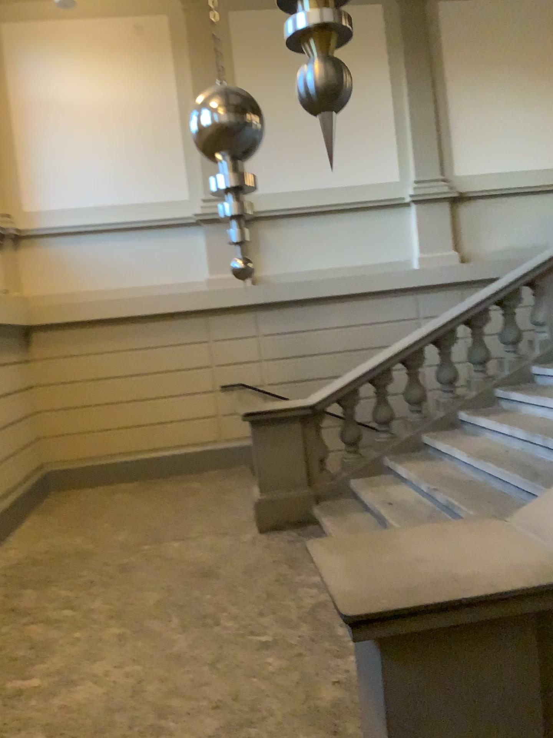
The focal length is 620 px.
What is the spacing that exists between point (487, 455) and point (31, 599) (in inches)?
125

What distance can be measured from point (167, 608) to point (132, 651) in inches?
19.1

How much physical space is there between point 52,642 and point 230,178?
334 centimetres

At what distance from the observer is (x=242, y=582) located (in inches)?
154

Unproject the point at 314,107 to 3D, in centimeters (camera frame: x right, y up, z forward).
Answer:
(10, 66, 161)

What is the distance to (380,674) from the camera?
4.85ft

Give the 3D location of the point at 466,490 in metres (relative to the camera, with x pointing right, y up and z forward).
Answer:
(1.21, -0.82, 3.90)

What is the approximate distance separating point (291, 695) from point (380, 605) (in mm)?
1584

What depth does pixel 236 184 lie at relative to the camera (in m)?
4.73

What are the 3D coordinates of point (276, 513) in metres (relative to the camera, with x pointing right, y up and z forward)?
(0.01, -1.20, 4.83)

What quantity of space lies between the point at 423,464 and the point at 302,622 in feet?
6.39

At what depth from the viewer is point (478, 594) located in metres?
1.41

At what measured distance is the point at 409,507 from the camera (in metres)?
4.13

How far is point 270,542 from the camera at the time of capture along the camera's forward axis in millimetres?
4594

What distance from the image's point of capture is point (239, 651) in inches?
121

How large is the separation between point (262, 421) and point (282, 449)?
0.28 m

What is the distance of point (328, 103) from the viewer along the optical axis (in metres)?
1.60

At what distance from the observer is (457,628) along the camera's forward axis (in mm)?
1476
